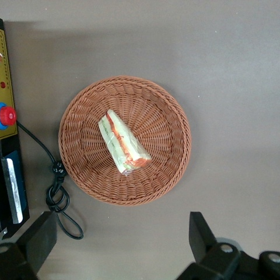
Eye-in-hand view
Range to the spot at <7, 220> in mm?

About 486 millimeters.

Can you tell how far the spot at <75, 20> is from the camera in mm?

About 499 millimeters.

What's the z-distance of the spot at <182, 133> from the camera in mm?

About 490 millimeters.

